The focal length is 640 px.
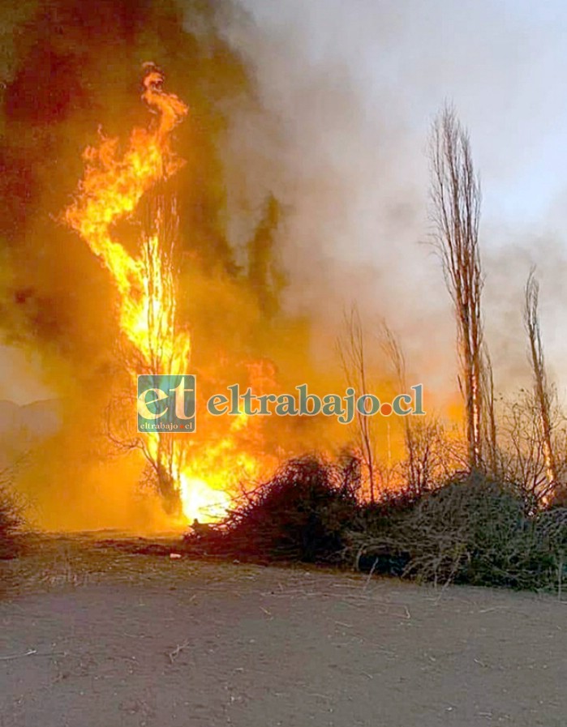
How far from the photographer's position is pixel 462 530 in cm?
675

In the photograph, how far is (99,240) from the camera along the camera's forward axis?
1318 cm

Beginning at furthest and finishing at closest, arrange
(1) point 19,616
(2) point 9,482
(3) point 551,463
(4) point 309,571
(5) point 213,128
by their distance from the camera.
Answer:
(5) point 213,128 → (2) point 9,482 → (3) point 551,463 → (4) point 309,571 → (1) point 19,616

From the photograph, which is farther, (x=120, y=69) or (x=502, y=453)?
(x=120, y=69)

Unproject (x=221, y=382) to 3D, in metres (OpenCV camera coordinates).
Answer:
(-1.32, 0.40, 13.73)

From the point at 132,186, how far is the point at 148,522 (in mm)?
7035

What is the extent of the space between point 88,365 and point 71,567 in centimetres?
792

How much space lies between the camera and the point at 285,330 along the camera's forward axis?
50.2 ft

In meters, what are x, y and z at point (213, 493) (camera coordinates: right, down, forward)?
(-1.39, 2.60, 12.71)

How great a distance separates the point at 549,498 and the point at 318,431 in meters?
7.25

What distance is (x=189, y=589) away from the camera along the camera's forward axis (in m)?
6.06

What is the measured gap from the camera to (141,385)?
13680mm

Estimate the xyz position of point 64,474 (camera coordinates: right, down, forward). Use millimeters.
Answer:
(-5115, 2595, 14930)

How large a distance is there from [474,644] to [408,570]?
2372 millimetres

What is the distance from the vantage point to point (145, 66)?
43.7 ft

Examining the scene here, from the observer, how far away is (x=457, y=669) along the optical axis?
395 centimetres

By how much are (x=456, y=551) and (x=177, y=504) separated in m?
7.78

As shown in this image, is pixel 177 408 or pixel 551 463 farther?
pixel 177 408

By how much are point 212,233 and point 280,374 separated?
11.5 feet

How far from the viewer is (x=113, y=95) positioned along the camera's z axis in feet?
43.3

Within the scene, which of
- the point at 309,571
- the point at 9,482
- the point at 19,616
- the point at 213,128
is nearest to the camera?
the point at 19,616

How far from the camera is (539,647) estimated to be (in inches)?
176

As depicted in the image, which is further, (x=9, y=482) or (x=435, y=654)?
(x=9, y=482)
